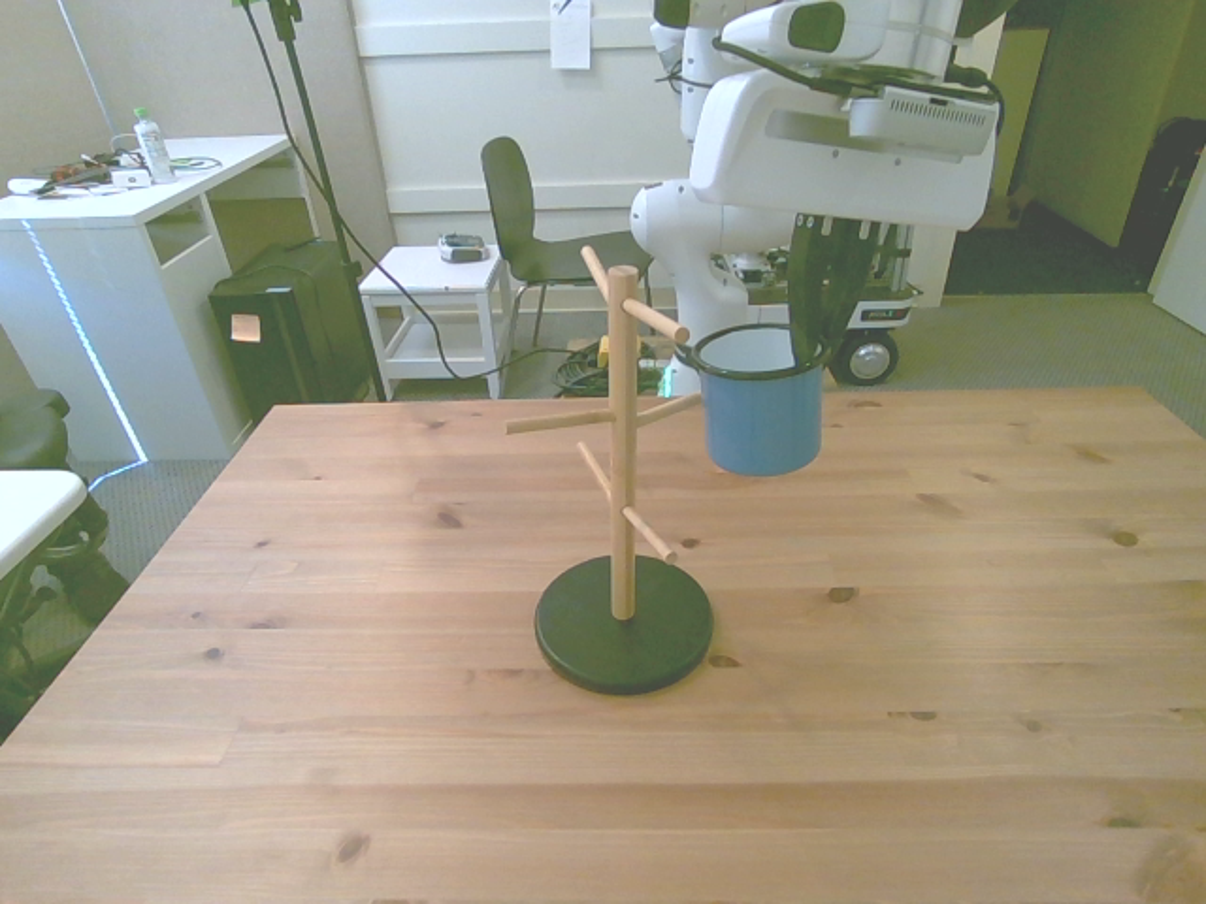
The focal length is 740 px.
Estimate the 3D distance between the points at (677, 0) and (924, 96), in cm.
47.9
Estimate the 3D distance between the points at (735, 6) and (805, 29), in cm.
50.4
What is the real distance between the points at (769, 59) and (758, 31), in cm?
1.5
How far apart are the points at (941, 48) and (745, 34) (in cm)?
10.9
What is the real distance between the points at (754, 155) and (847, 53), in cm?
6.8
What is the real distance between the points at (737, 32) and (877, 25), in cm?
7.5
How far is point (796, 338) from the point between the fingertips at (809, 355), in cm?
1.6
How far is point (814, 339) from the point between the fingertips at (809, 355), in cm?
1.8
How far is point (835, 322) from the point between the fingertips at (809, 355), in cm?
2.8
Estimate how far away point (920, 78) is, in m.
0.419
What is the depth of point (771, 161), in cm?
43.0
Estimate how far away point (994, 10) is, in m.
0.487
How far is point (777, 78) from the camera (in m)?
0.405
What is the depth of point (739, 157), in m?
0.423
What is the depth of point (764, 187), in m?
0.434
